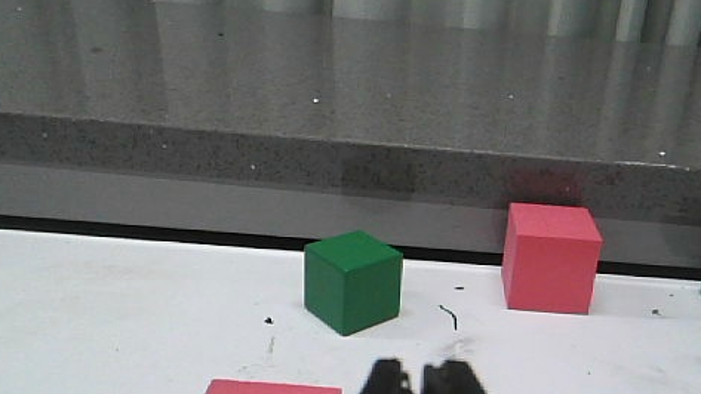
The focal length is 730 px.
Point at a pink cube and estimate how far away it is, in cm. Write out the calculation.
Position in the image: (555, 242)
Opposite edges: (548, 310), (556, 206)
Span in pixels = sqrt((556 - 548)^2 + (310 - 206)^2) = 104 px
Real span: about 7.8 cm
Distance from the camera = focal length * real span / span in pixels = 730 * 7.8 / 104 = 54.8 cm
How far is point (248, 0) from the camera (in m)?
1.147
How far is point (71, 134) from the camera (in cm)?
55.8
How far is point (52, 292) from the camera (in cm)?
50.4
